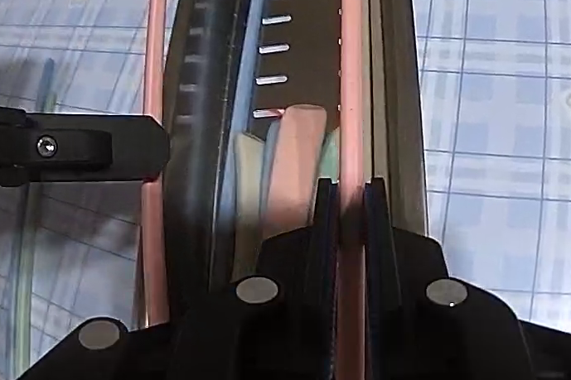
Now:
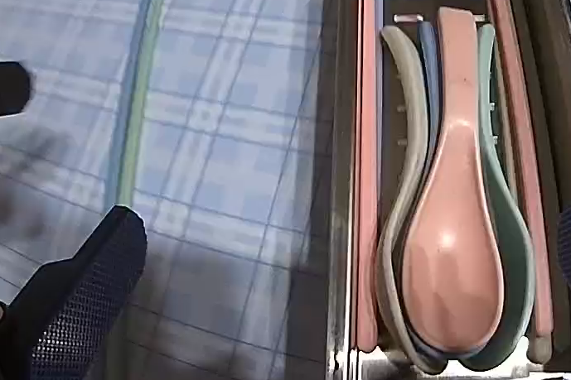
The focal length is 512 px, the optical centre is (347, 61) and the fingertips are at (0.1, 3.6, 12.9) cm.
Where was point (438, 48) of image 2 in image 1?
[272, 158]
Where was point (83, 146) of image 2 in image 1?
out of view
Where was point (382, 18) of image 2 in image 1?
[244, 116]
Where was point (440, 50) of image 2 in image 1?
[273, 160]
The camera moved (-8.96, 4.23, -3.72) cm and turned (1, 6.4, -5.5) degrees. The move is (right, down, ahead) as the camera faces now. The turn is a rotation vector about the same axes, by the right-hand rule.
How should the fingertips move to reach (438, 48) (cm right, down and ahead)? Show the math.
In image 1: (272, 158)
Lens distortion: small
With the camera's turn undone = (272, 158) rotated by (-1, -6.4, 5.5) degrees = (202, 159)
Shift in x = 202 − 438 = -236 px
Pixels from centre = 202 − 347 = -145 px
Depth = (focal length × move right − pixels from centre × move ahead) ÷ shift = (512 × (-8.96) − (-145) × (-3.72)) ÷ (-236) = (-4587.52 − 539.4) ÷ (-236) = -5126.92 ÷ (-236) = 21.7 cm
Right of the camera = (x − centre x) × depth ÷ focal length = (438 − 347) × 21.7 ÷ 512 = 3.9 cm
Down from the camera = (y − centre y) × depth ÷ focal length = (48 − 61) × 21.7 ÷ 512 = -0.6 cm
Offset = (right, down, depth) − fingertips = (3.9, -0.6, 21.7) − (0.1, 3.6, 12.9) = (3.8, -4.2, 8.8) cm
Between the fingers? no
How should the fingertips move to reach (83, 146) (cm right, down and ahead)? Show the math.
In image 1: out of view, so can't triangulate
Depth by eye ≈ 22.7 cm
Right of the camera ≈ -13.1 cm
Down from the camera ≈ 4.2 cm
Offset = (right, down, depth) − fingertips = (-13.1, 4.2, 22.7) − (0.1, 3.6, 12.9) = (-13.2, 0.6, 9.8) cm
Between the fingers? no
